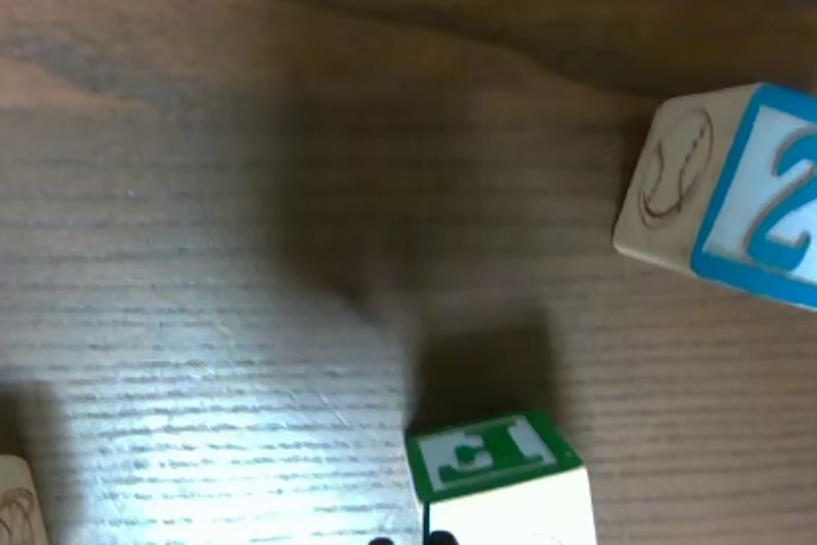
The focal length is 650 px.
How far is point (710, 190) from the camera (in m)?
0.099
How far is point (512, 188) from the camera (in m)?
0.125
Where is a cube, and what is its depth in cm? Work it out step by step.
Pixel: (770, 174)
Edge pixels: (732, 285), (796, 92)
Size in pixels = sqrt((796 - 732)**2 + (285 - 92)**2) = 203 px
Physical size ~ 3.0 cm
Distance from the camera = focal length * physical size / size in pixels = 650 * 3.0 / 203 = 9.6 cm
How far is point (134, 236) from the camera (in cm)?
12.1
